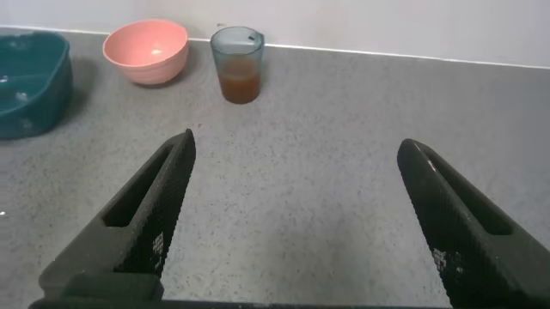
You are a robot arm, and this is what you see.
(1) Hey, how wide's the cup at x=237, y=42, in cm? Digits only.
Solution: 7.3
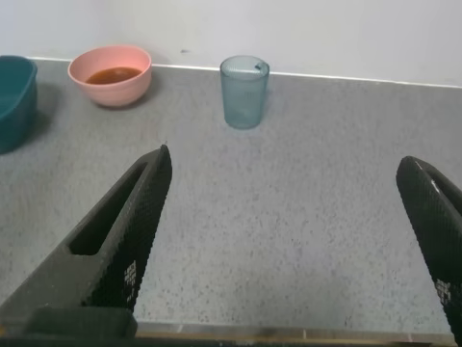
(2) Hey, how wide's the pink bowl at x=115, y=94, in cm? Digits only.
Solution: 14.0
